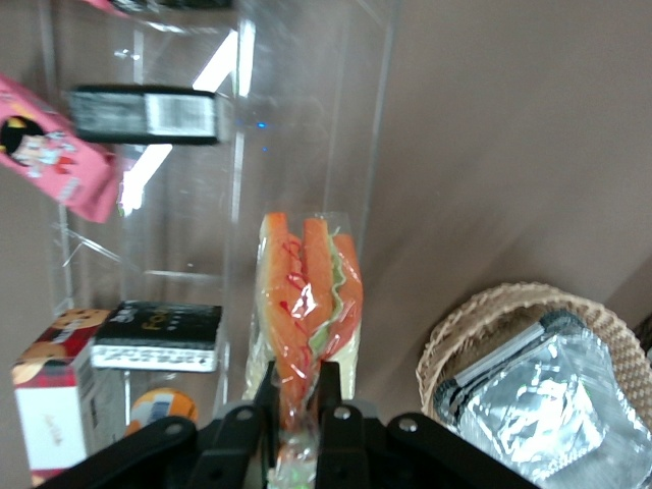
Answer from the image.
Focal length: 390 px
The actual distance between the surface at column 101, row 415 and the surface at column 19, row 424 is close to 180 mm.
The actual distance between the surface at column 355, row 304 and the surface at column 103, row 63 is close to 302 mm.
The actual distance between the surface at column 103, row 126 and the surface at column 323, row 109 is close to 193 mm.
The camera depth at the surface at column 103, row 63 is 318 mm.
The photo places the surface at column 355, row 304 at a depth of 168 mm.
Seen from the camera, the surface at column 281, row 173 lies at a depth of 361 mm.
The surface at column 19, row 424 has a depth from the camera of 414 mm.
